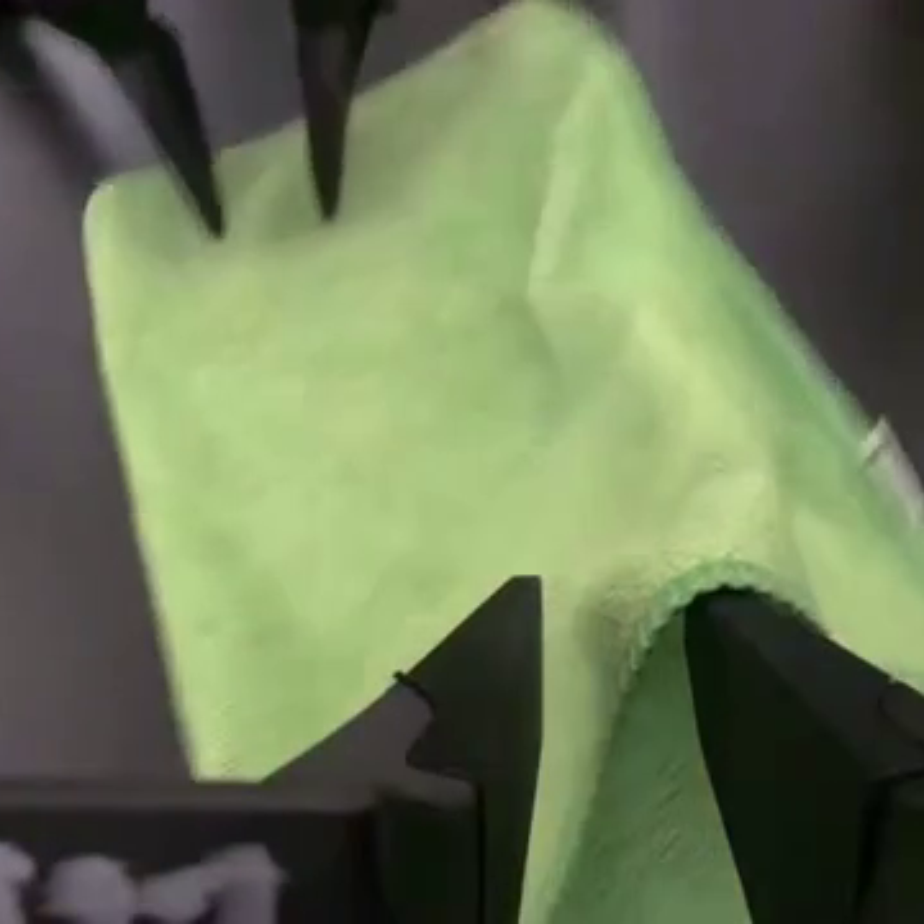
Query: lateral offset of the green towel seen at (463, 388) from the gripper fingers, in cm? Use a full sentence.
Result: The left/right gap between the gripper fingers and the green towel seen at (463, 388) measures 3 cm left.
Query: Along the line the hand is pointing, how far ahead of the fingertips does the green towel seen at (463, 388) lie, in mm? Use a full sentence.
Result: The fingertips would come level with the green towel seen at (463, 388) after a forward move of 125 mm.
